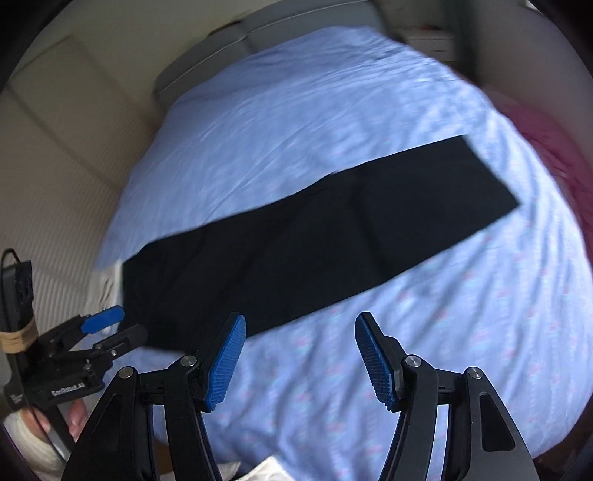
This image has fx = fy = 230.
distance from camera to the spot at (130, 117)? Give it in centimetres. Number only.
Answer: 147.4
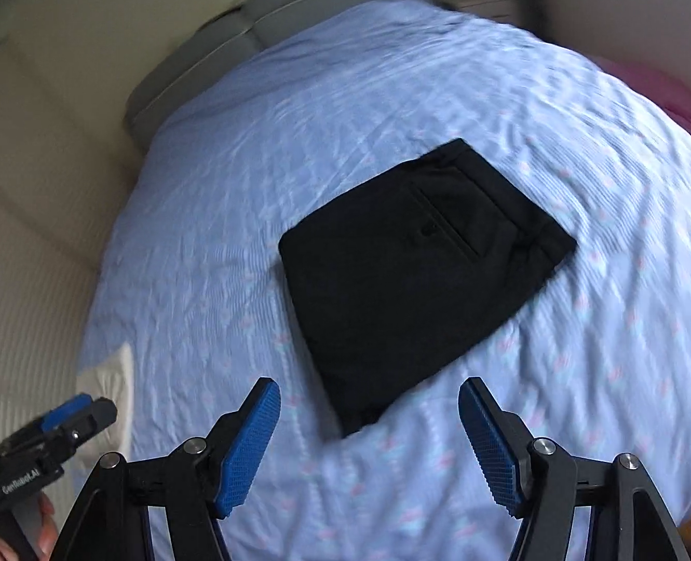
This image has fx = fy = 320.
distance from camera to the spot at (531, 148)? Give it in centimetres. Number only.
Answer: 39.0
